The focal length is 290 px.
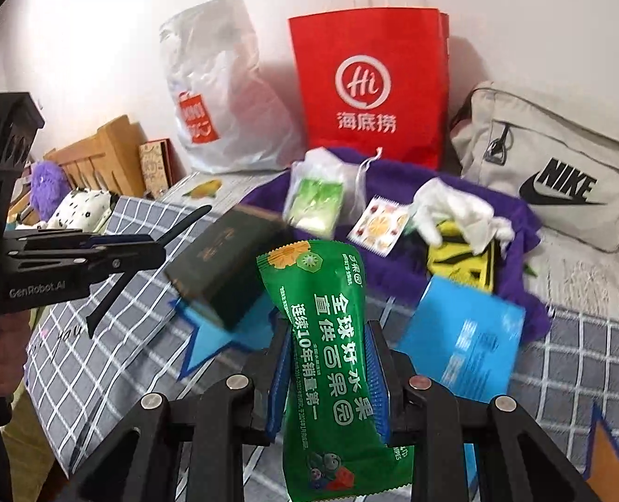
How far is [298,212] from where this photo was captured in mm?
341

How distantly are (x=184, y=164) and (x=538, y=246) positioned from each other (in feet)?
3.061

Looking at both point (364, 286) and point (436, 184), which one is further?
point (436, 184)

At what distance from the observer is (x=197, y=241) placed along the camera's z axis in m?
0.288

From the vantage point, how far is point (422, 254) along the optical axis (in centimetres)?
28.8

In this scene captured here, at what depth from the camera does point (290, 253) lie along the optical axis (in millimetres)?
133

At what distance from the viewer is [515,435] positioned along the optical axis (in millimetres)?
46

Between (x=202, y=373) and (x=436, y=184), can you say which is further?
(x=436, y=184)

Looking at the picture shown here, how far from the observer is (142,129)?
810mm

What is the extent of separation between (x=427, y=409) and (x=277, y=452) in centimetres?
17.2

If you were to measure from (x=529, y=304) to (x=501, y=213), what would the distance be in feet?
0.511

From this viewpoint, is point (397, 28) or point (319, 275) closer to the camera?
point (319, 275)

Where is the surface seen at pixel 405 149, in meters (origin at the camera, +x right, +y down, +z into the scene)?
(0.145, -0.156, 0.400)

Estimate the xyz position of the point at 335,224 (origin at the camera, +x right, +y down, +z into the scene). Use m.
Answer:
(0.030, -0.030, 0.328)

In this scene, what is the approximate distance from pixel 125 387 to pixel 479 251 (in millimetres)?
384

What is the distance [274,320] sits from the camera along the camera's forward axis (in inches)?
10.78

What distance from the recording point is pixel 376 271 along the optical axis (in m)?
0.266

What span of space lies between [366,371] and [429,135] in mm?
372

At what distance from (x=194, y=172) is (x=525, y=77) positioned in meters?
0.686

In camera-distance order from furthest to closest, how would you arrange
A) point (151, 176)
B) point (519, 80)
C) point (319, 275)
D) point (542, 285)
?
point (151, 176), point (519, 80), point (542, 285), point (319, 275)

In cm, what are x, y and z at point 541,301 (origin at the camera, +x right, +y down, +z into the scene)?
(22.7, 5.0, 21.1)

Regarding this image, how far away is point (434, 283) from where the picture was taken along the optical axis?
212mm

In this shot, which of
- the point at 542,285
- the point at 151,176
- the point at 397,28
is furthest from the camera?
the point at 151,176
